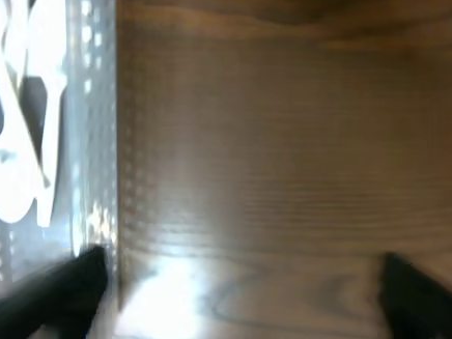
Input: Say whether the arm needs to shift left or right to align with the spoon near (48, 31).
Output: The answer is left.
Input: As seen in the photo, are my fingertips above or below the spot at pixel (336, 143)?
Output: The fingertips appear below the spot at pixel (336, 143) in the photo.
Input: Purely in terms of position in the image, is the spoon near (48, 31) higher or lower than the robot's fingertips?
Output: In the image, the spoon near (48, 31) appears higher than the robot's fingertips.
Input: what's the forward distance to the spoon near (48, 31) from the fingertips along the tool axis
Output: Close to 0.17 metres.
